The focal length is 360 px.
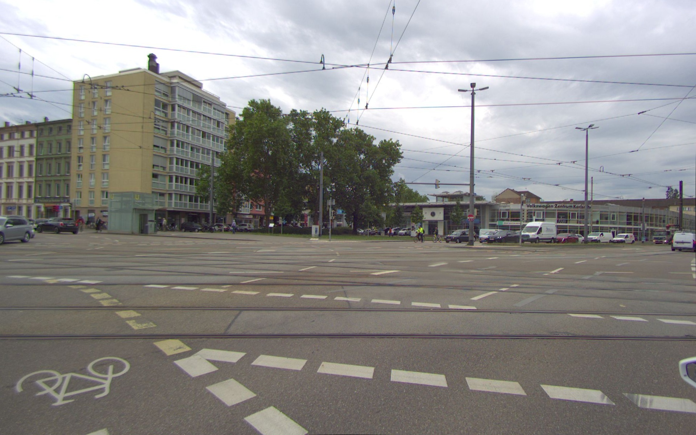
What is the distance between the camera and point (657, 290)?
8304 millimetres

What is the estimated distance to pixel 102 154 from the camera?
181ft

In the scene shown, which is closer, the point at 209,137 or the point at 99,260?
the point at 99,260

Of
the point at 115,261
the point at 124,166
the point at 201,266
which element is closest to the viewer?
the point at 201,266

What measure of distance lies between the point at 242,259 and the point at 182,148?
51.9 m

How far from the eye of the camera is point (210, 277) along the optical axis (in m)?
8.47

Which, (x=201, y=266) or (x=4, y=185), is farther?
(x=4, y=185)

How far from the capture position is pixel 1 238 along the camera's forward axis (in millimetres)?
18743

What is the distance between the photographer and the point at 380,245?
2366cm

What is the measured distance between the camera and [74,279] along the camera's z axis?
7767mm

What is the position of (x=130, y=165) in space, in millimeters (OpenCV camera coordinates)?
(-32372, -7688, 52493)

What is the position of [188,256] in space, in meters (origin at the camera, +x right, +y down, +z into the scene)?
(-6.02, 1.31, 13.28)

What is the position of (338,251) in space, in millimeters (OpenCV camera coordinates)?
(-635, 1518, 18142)

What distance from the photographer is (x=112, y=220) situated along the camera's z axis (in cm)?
3752

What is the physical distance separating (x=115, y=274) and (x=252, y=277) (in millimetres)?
3177

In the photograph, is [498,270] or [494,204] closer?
[498,270]

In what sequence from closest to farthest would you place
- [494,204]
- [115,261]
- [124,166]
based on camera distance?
[115,261] → [124,166] → [494,204]

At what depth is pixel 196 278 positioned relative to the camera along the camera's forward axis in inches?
328

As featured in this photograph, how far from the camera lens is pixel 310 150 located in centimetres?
5273

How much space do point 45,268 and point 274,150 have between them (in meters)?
41.7

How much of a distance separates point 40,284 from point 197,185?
48.2 m

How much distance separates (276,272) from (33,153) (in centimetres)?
7368

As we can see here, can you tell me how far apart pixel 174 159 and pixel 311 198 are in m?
22.4
